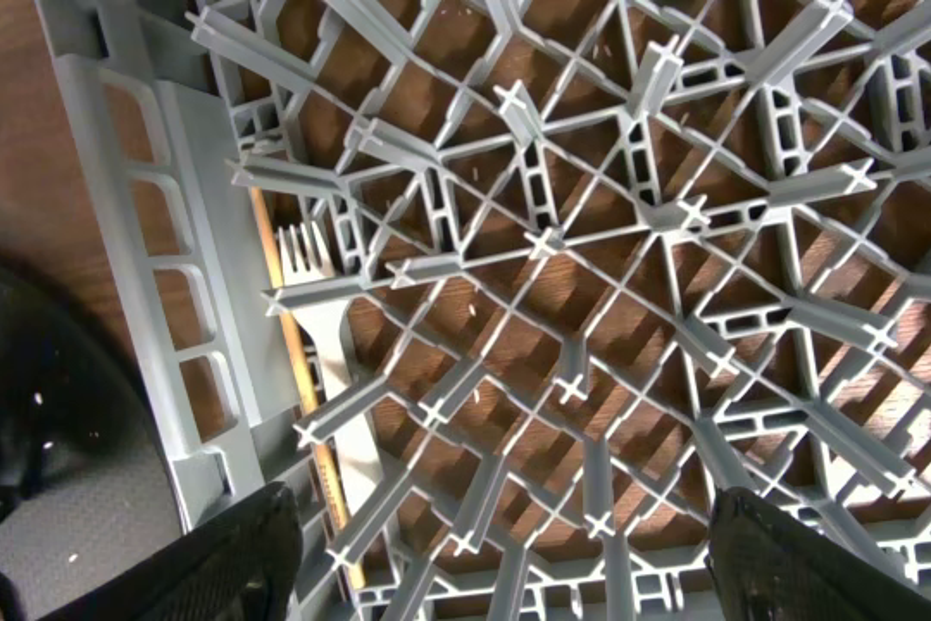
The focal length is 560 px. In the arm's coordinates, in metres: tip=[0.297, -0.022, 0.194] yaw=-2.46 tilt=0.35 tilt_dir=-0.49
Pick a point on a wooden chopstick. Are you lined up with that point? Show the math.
Wooden chopstick: pixel (274, 256)
Going straight down, the gripper lands at: (558, 342)
Offset right in the picture ~ -0.147 m
Offset up in the picture ~ 0.039 m
Picture right, in the arm's axes = (cos(yaw), sin(yaw)) = (cos(-2.46), sin(-2.46)) = (-0.777, -0.630)
Picture up, in the arm's axes = (-sin(yaw), cos(yaw)) = (0.630, -0.777)
Move = offset right * picture right + offset up * picture up = -0.147 * (-0.777, -0.630) + 0.039 * (0.630, -0.777) = (0.139, 0.062) m
Goal = tip + move = (0.297, -0.022) + (0.139, 0.062) = (0.436, 0.040) m
Distance to move = sqrt(0.139**2 + 0.062**2) = 0.152 m
Lined up (within 0.02 m)? 0.152 >= 0.02, so no
